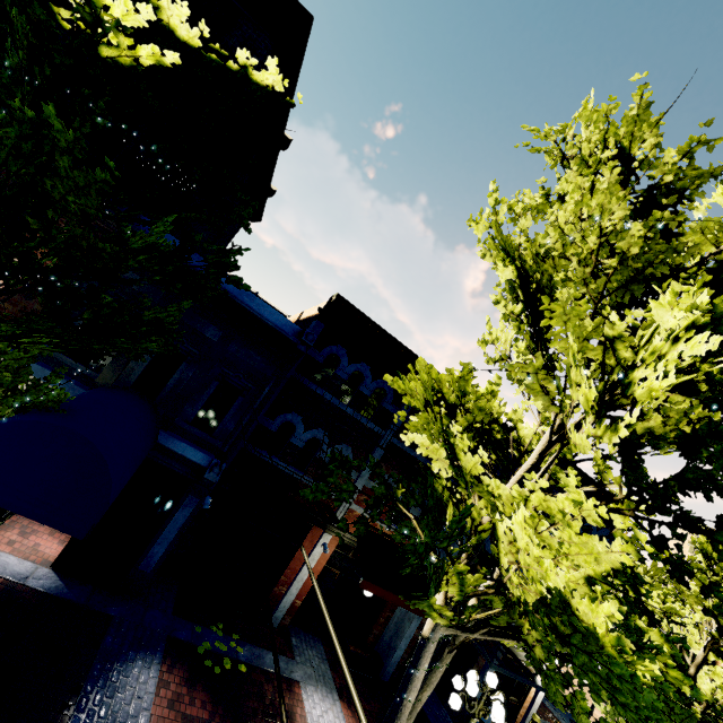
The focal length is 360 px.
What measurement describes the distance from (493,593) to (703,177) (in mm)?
8563

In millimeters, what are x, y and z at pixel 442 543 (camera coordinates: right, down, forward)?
(1225, 2768, 5484)

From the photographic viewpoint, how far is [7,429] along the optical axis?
15.6 feet

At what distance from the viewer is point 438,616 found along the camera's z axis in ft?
23.6

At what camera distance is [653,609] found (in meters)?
11.5

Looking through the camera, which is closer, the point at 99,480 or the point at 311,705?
the point at 99,480

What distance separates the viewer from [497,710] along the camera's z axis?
22.6 ft

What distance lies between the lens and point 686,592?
1189 cm

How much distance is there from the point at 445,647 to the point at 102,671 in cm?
678

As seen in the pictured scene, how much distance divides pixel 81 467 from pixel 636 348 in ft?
28.4

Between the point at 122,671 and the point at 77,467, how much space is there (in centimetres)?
500

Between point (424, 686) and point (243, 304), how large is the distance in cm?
940

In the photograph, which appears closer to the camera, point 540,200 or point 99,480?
point 99,480

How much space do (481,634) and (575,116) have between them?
12355 millimetres

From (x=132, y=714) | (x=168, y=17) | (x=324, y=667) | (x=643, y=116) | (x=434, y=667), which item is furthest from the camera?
(x=324, y=667)

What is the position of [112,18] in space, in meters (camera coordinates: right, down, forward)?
(-2.31, -3.18, 3.36)

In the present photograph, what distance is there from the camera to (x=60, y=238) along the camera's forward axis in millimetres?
4355

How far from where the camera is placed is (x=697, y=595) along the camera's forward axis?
37.6 feet

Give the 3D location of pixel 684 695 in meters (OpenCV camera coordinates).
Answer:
(10.22, 10.58, 11.45)

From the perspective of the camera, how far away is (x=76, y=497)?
16.5 ft

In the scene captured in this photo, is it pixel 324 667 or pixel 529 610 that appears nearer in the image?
pixel 529 610

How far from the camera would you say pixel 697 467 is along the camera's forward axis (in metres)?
4.91

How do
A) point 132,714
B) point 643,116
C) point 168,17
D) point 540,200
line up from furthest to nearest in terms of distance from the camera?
point 540,200 → point 643,116 → point 132,714 → point 168,17
